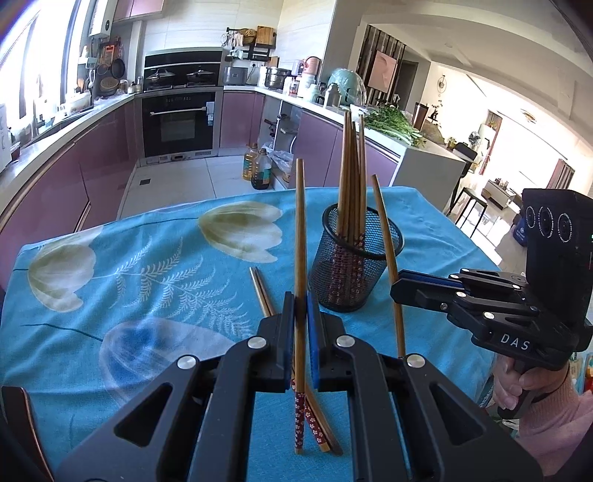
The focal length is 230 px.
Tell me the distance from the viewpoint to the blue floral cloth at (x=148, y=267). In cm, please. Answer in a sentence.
The blue floral cloth at (x=148, y=267) appears at a camera distance of 23 centimeters.
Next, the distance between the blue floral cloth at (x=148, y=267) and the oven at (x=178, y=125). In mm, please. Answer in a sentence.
The distance separating the blue floral cloth at (x=148, y=267) and the oven at (x=178, y=125) is roughly 2177 millimeters.
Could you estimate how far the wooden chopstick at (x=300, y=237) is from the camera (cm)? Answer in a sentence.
The wooden chopstick at (x=300, y=237) is at a depth of 15 centimeters.
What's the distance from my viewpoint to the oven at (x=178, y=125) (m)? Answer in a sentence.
The oven at (x=178, y=125) is at a depth of 1.79 meters.
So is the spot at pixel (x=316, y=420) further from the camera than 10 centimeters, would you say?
Yes
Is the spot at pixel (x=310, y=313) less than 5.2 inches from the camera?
Yes
